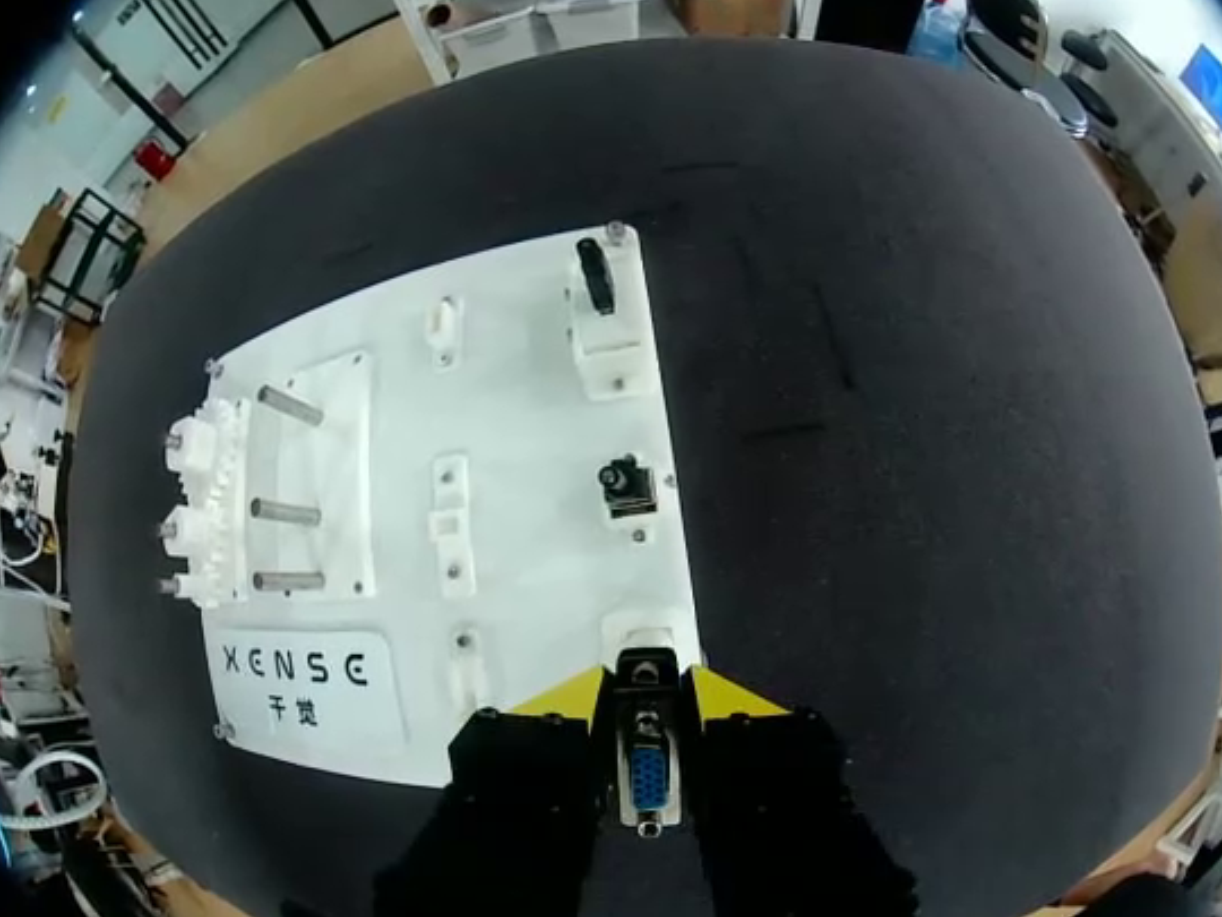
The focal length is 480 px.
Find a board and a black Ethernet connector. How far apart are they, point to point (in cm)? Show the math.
Board: at (539, 424), depth ≈ 19.2 cm
Black Ethernet connector: at (630, 483), depth ≈ 16.6 cm
Difference in the image plane ≈ 4.7 cm
Depth difference = 19.2 − 16.6 = 2.6 cm
Distance = √(difference in the image plane² + depth difference²) = √(4.7² + 2.6²) = 5.4 cm
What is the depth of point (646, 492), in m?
0.168
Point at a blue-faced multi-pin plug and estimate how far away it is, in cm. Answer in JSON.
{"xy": [646, 773], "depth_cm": 9.7}
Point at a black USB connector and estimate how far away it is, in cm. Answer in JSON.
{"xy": [587, 272], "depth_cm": 15.3}
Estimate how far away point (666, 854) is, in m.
0.174
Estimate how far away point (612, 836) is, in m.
0.175
